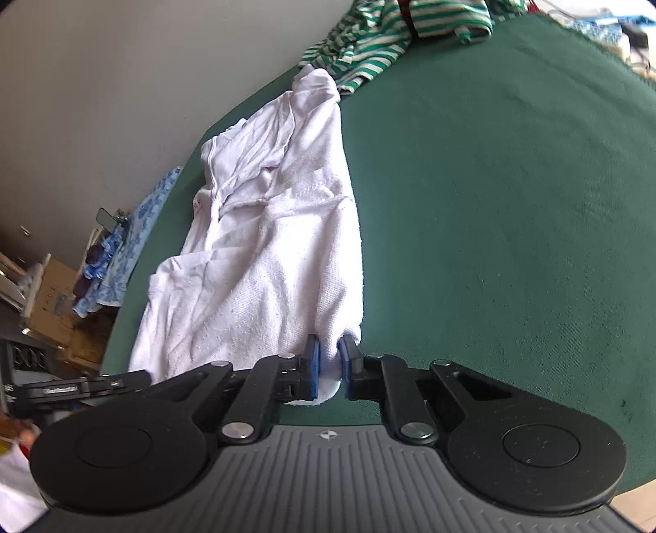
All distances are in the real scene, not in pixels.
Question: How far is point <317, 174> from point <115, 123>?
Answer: roughly 92.0 cm

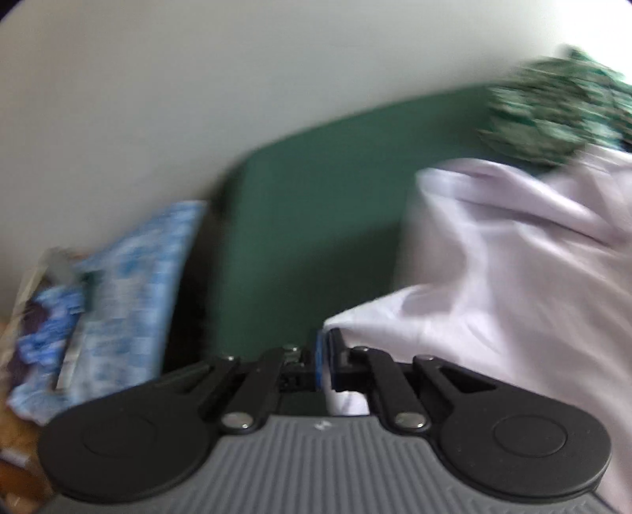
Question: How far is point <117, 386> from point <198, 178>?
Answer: roughly 43.3 cm

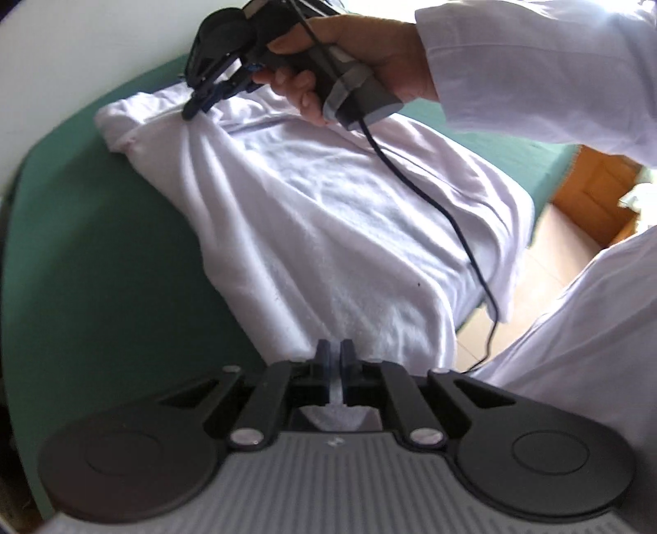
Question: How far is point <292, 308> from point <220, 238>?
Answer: roughly 7.3 cm

